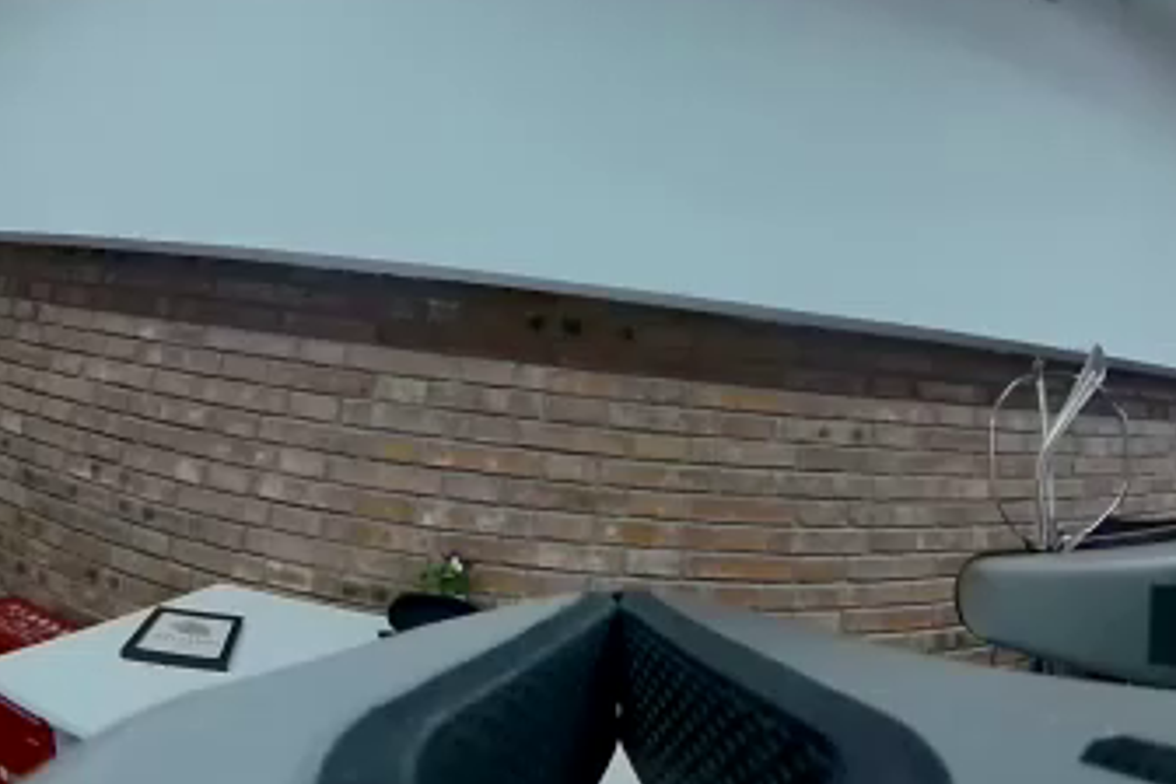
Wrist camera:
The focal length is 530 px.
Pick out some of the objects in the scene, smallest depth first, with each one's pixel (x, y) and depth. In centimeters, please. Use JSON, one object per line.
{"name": "black framed tablet", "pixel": [187, 638], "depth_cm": 59.5}
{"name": "small potted plant", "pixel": [442, 589], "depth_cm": 88.5}
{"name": "potted green plant", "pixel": [449, 579], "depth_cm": 88.8}

